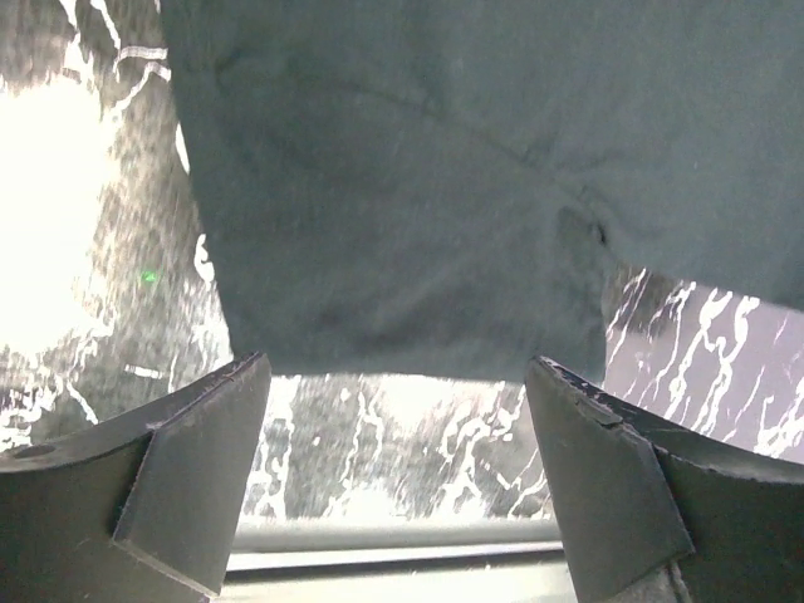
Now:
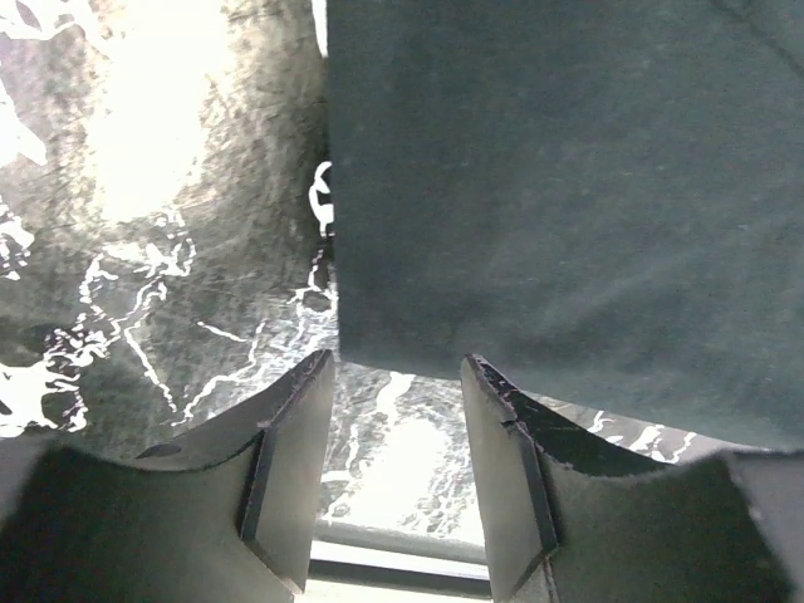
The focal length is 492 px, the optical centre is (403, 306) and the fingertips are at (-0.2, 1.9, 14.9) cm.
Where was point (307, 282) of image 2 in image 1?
[203, 323]
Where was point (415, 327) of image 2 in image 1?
[287, 340]
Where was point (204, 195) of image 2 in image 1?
[118, 273]
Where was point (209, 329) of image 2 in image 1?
[134, 372]
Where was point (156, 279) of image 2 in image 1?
[88, 340]
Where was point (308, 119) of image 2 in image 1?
[184, 213]
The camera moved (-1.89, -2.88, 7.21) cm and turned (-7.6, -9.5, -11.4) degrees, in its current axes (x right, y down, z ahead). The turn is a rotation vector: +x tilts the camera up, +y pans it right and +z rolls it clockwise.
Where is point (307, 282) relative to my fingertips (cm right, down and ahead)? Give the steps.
Same point in image 1: (203, 323)
Lens distortion: small
With the camera's turn undone = (203, 323) rotated by (7.6, 9.5, 11.4) degrees = (298, 228)
Shift in y = 228 - 282 = -54 px
Pixels from centre = 228 - 306 = -78 px
Depth = (focal length * move down - pixels from centre * move ahead) / shift = (492 * (-2.88) - (-78) * 7.21) / (-54) = (-1416.96 - (-562.38)) / (-54) = -854.58 / (-54) = 15.8 cm
Right of the camera = (x - centre x) * depth / focal length = (307 - 403) * 15.8 / 492 = -3.1 cm
Down from the camera = (y - centre y) * depth / focal length = (282 - 306) * 15.8 / 492 = -0.8 cm
Offset = (right, down, depth) - fingertips = (-3.1, -0.8, 15.8) - (-0.2, 1.9, 14.9) = (-2.9, -2.7, 0.9) cm
Between the fingers? no
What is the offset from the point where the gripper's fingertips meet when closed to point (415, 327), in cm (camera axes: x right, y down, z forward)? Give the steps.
Same point in image 1: (287, 340)
Lens distortion: small
With the camera's turn undone = (287, 340) rotated by (7.6, 9.5, 11.4) degrees = (372, 260)
Shift in y = 260 - 327 = -67 px
Pixels from centre = 260 - 306 = -46 px
Depth = (focal length * move down - pixels from centre * move ahead) / shift = (492 * (-2.88) - (-46) * 7.21) / (-67) = (-1416.96 - (-331.66)) / (-67) = -1085.3 / (-67) = 16.2 cm
Right of the camera = (x - centre x) * depth / focal length = (415 - 403) * 16.2 / 492 = 0.4 cm
Down from the camera = (y - centre y) * depth / focal length = (327 - 306) * 16.2 / 492 = 0.7 cm
Offset = (right, down, depth) - fingertips = (0.4, 0.7, 16.2) - (-0.2, 1.9, 14.9) = (0.6, -1.2, 1.3) cm
Between the fingers? no
